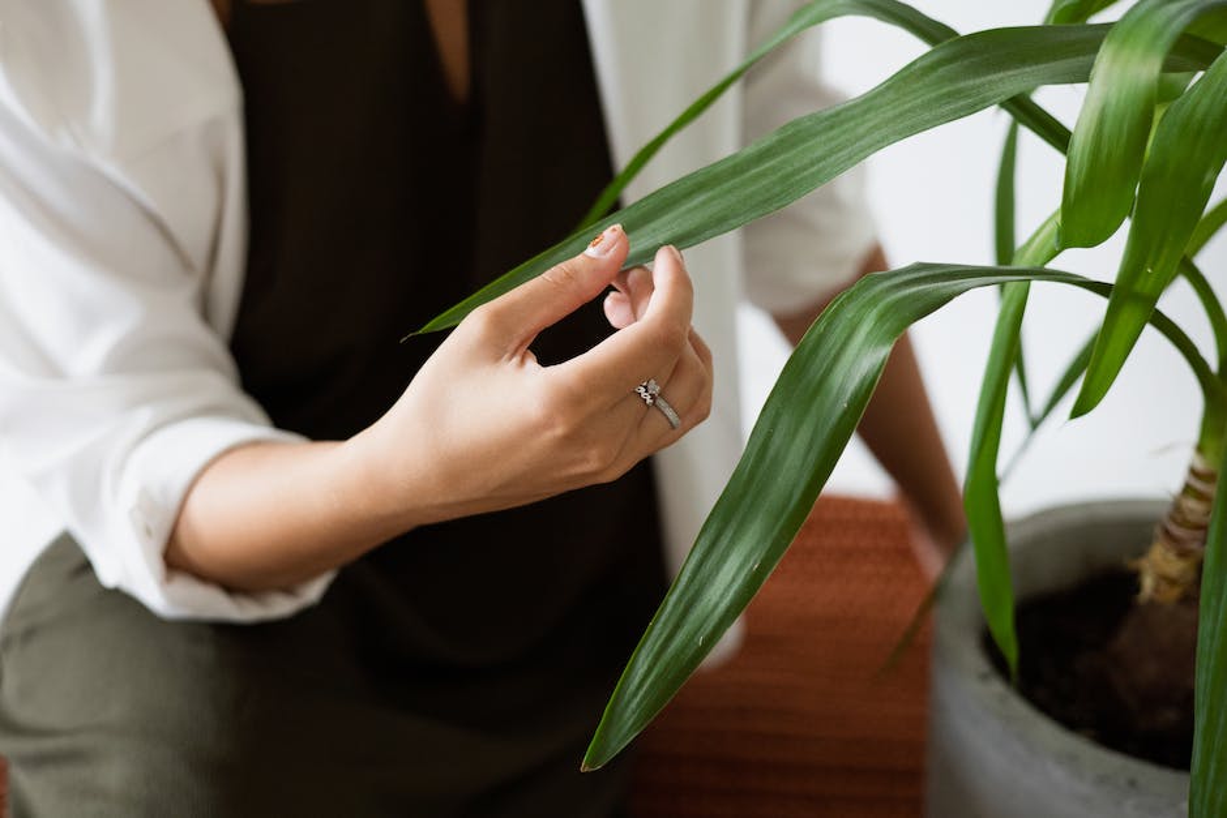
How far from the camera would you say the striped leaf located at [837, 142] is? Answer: 1092 mm
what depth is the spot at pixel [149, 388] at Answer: 1524 mm
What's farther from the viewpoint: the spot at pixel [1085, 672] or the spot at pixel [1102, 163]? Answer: the spot at pixel [1085, 672]
